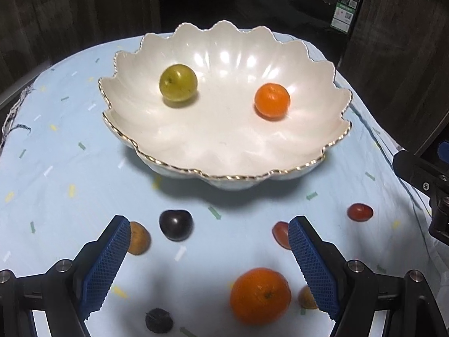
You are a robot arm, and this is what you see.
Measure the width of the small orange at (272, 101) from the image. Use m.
Just about 0.044 m.
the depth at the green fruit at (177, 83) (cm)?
Roughly 26.0 cm from the viewpoint.
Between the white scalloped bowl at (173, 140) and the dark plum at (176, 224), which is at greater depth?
That would be the white scalloped bowl.
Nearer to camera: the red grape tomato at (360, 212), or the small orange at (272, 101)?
The red grape tomato.
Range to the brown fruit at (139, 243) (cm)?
Roughly 17.6 cm from the viewpoint.
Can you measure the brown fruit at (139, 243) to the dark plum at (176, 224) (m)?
Approximately 0.034 m.
